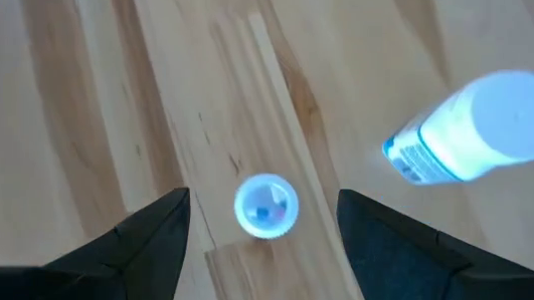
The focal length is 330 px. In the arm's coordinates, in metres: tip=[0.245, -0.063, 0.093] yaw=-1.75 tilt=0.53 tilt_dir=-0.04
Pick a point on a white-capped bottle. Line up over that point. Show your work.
White-capped bottle: at (490, 129)
Spot straight below the gripper: (269, 205)
Offset right in the image ≈ 0.093 m
Offset up in the image ≈ 0.031 m
Image right, in the arm's axes = (cos(yaw), sin(yaw)) = (cos(-1.75), sin(-1.75)) = (-0.178, -0.984)
Image up, in the arm's axes = (-sin(yaw), cos(yaw)) = (0.984, -0.178)
Move = offset right × image right + offset up × image up = 0.093 × (-0.178, -0.984) + 0.031 × (0.984, -0.178) = (0.014, -0.097) m
New position = tip + move = (0.245, -0.063) + (0.014, -0.097) = (0.259, -0.160) m
Distance to move = √(0.014² + (-0.097)²) = 0.098 m
Lined up before the move (within 0.02 m)? 0.098 ≥ 0.02, so no
